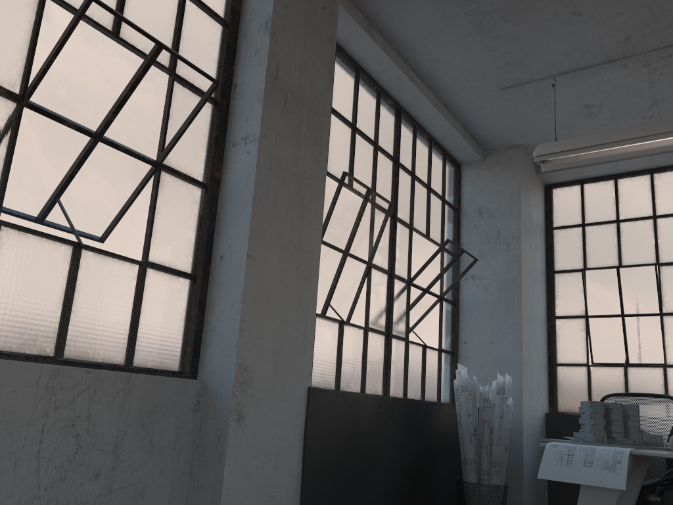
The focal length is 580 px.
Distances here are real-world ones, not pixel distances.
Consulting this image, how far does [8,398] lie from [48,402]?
14cm

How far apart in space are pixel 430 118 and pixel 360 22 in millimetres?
1292

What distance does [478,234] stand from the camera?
5342 millimetres

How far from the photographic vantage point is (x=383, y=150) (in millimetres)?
4346

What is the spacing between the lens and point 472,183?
5.50m

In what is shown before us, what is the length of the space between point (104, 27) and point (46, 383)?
1.27 m

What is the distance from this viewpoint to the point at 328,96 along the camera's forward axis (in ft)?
10.9

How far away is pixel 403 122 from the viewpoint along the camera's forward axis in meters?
4.70

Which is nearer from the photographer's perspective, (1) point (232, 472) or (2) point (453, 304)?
(1) point (232, 472)

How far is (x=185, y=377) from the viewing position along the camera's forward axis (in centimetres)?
258

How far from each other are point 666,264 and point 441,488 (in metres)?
2.91

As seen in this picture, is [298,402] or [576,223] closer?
[298,402]

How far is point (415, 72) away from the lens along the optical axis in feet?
14.1

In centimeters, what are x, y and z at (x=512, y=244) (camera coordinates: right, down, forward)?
(156, -21, 514)

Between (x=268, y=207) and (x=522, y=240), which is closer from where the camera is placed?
(x=268, y=207)

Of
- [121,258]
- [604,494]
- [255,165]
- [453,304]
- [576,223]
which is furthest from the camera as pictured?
[576,223]

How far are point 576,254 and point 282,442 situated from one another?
3.99 meters

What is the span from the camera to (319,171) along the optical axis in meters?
3.18

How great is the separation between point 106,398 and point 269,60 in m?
1.76

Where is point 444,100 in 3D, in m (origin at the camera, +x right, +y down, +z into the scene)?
(0.87, -1.35, 4.68)

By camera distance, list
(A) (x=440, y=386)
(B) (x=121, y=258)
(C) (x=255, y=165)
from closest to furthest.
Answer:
(B) (x=121, y=258) < (C) (x=255, y=165) < (A) (x=440, y=386)

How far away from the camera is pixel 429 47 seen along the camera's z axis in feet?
13.2

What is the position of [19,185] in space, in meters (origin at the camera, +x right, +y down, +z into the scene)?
(-1.25, -0.33, 2.29)
